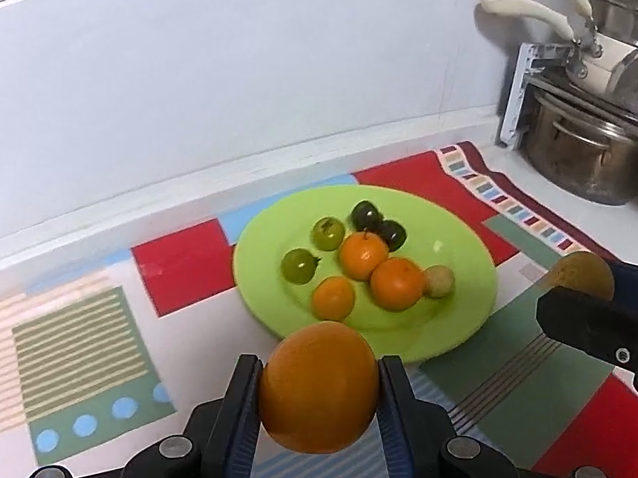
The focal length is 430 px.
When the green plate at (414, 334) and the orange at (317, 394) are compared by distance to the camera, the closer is the orange.
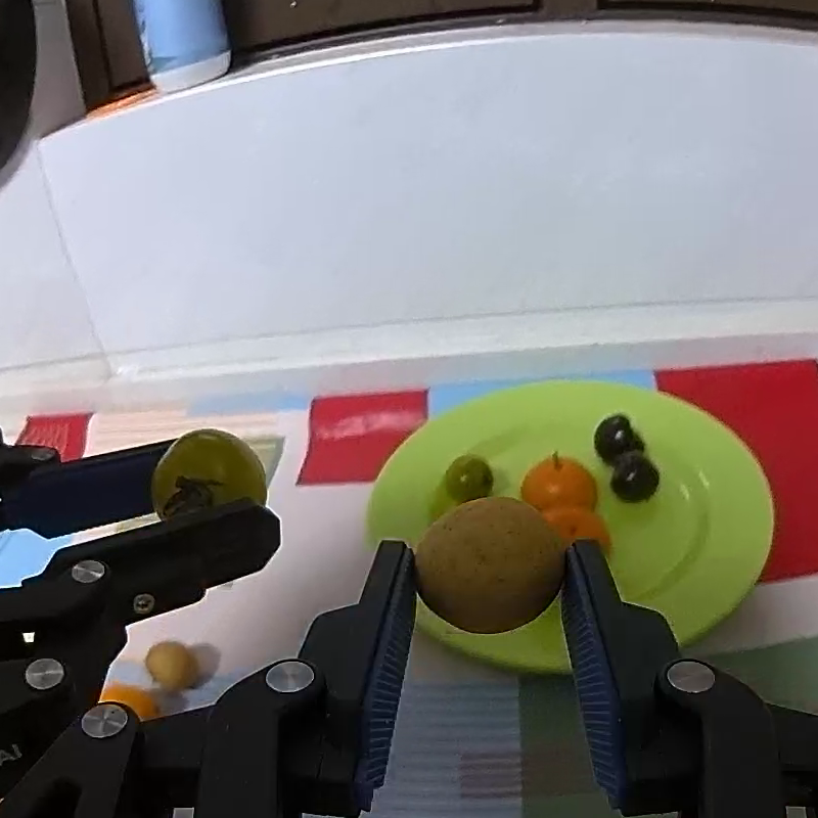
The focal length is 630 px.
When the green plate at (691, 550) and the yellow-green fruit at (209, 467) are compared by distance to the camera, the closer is the yellow-green fruit.
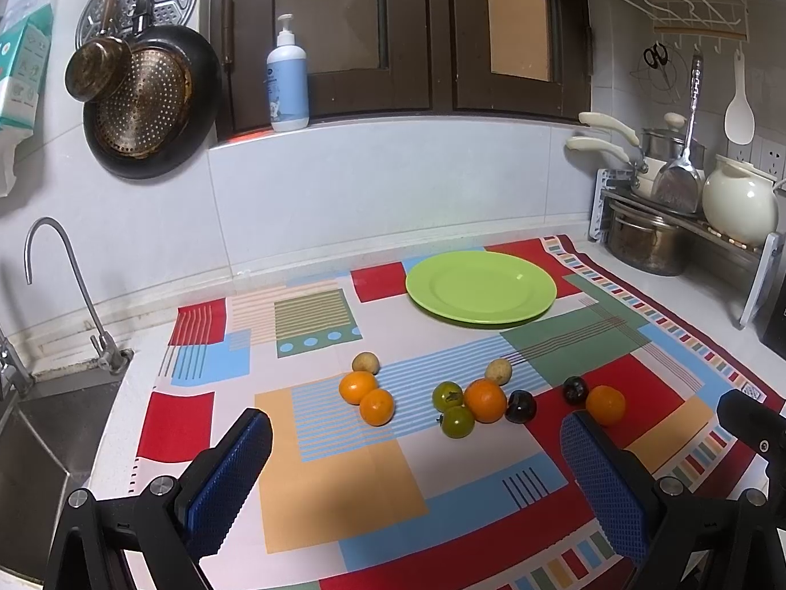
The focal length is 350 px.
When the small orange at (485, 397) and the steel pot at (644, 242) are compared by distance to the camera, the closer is the small orange.
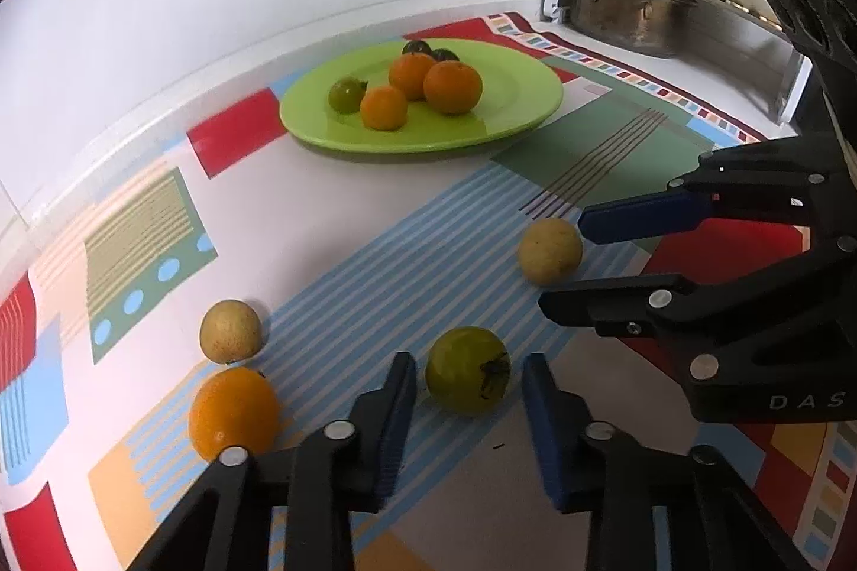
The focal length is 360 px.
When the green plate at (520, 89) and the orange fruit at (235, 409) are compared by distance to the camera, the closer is the orange fruit.
